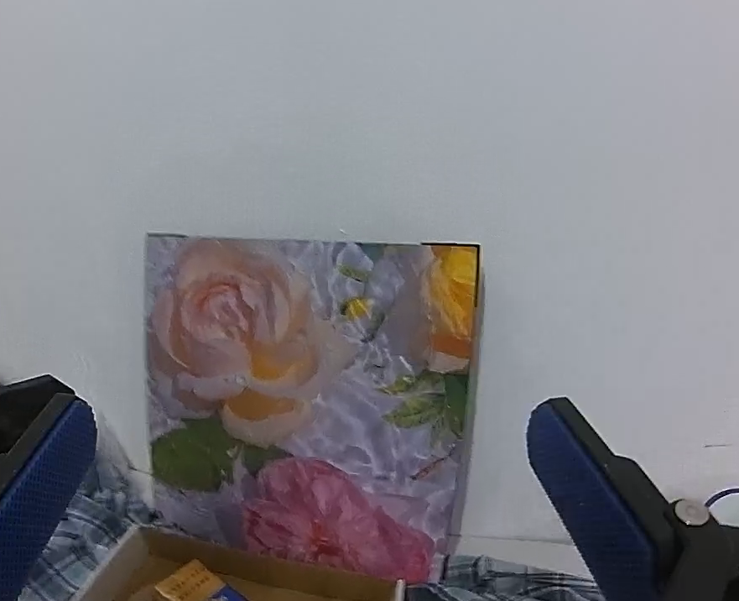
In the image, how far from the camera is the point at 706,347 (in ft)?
1.17

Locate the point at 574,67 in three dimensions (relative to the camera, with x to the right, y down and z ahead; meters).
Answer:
(0.151, -0.161, 0.322)

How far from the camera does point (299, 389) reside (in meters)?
0.40

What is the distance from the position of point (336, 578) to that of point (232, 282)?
0.26 m

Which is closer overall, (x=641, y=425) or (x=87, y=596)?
(x=87, y=596)

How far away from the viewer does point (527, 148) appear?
0.35 metres

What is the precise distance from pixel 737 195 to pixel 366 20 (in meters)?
0.32

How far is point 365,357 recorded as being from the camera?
1.245ft

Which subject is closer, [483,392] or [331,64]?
[331,64]

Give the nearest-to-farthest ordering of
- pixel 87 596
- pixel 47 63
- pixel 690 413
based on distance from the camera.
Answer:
pixel 87 596 < pixel 690 413 < pixel 47 63

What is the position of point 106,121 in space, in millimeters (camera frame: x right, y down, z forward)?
(-247, -167, 421)

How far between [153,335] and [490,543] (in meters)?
0.38

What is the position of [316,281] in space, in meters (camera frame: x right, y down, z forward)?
(-0.039, -0.014, 0.385)

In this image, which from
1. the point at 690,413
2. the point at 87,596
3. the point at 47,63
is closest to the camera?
the point at 87,596

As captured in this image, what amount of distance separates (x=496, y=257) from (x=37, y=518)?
1.145 ft

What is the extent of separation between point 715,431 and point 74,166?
26.05 inches

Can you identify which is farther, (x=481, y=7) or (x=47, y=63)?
(x=47, y=63)

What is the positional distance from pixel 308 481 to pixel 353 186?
0.784 ft

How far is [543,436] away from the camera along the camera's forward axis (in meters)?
0.11

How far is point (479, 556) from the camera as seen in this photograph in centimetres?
40.3

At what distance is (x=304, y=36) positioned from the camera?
359 millimetres

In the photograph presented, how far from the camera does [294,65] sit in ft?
1.21

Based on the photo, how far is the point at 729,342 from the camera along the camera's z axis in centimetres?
35.1
